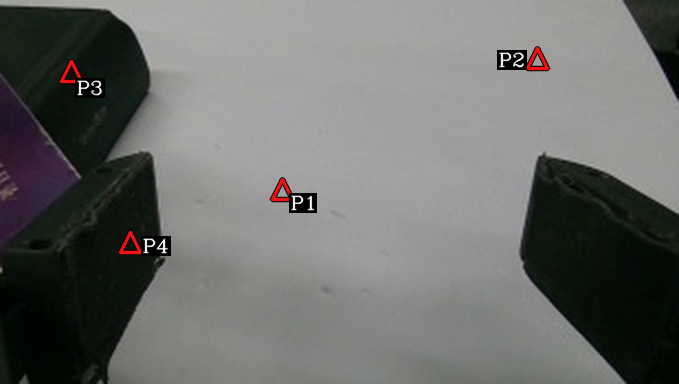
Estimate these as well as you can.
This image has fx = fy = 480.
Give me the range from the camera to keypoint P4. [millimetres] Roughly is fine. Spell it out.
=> eighty-four millimetres
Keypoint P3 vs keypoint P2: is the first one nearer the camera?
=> yes
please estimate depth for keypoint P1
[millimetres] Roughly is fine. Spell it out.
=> one hundred sixty-three millimetres
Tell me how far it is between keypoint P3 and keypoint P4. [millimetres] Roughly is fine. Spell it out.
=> ninety-five millimetres
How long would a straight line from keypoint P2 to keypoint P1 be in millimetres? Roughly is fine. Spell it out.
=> one hundred twenty-seven millimetres
